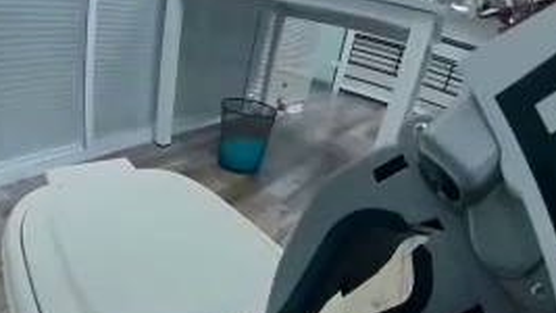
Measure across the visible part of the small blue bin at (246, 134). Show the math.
True size: about 21.1 cm
Edge pixels: (219, 131), (268, 139)
Apparent size = sqrt((268 - 219)^2 + (139 - 131)^2) = 50 px
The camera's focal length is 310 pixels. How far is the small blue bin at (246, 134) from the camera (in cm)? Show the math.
Distance from the camera = focal length * true size / apparent size = 310 * 21.1 / 50 = 130.8 cm
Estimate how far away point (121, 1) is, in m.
1.017
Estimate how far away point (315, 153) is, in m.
1.704
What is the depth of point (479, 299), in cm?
8.7
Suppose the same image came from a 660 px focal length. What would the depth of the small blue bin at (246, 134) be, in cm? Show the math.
Distance from the camera = focal length * true size / apparent size = 660 * 21.1 / 50 = 278.5 cm
